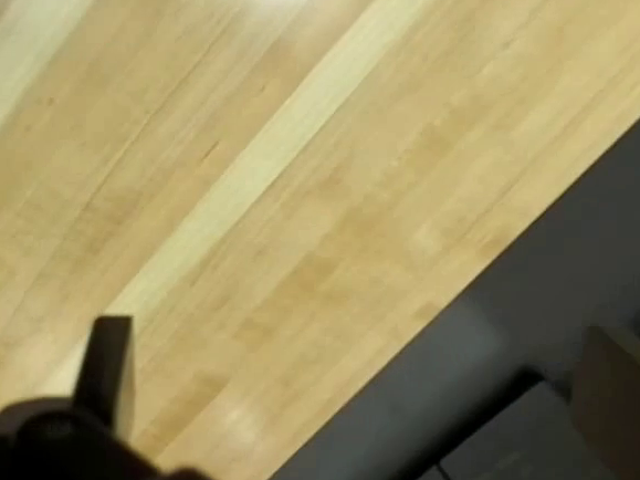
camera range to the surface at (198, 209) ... 39.8 centimetres
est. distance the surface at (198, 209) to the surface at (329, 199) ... 7.1 centimetres
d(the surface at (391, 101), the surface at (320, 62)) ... 4.8 centimetres
